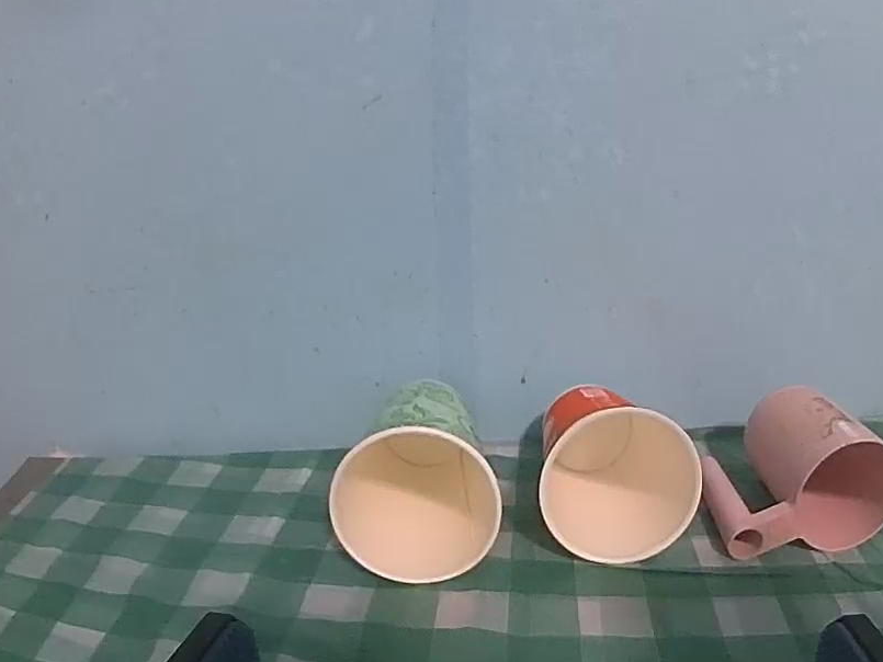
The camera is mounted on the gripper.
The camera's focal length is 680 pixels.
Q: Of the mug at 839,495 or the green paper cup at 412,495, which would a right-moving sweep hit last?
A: the mug
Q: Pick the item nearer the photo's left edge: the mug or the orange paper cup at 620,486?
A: the orange paper cup
